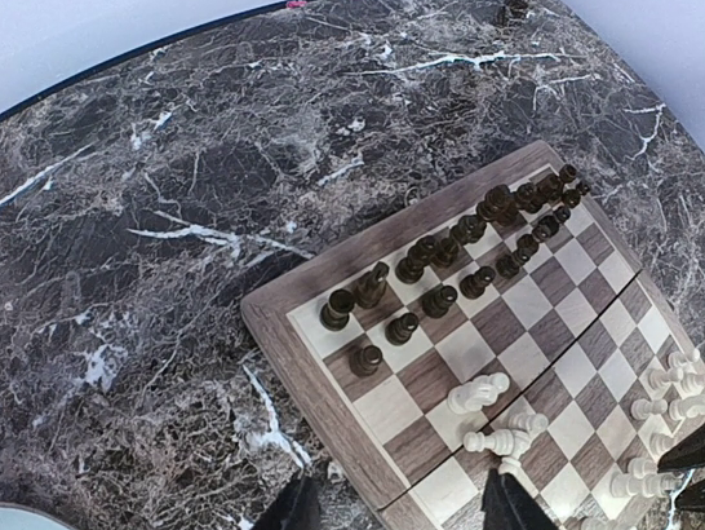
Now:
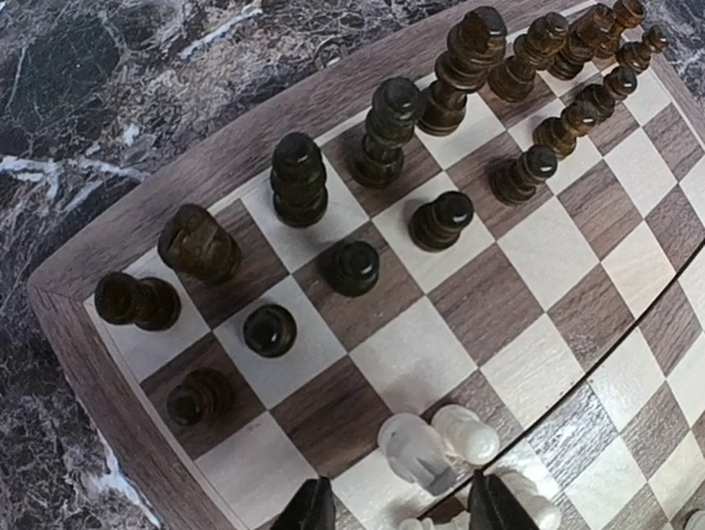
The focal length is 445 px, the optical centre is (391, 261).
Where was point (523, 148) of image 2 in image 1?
[511, 250]
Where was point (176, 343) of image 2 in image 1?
[344, 338]
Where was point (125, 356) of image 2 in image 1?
[314, 344]
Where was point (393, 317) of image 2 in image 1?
[454, 329]
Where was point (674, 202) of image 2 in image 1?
[595, 277]
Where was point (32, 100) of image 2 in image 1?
[212, 191]
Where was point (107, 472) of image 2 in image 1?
[269, 430]
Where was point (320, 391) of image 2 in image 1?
[421, 364]
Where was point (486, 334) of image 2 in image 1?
[498, 339]
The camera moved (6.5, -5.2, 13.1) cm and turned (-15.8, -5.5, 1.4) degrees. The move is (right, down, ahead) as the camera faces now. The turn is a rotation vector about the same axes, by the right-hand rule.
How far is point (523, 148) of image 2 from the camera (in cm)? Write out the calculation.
In image 1: (511, 250)
Lens distortion: too large to triangulate
Depth ≈ 15.4 cm
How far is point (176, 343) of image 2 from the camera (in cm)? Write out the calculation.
In image 1: (344, 338)
Lens distortion: too large to triangulate
Depth ≈ 12.5 cm
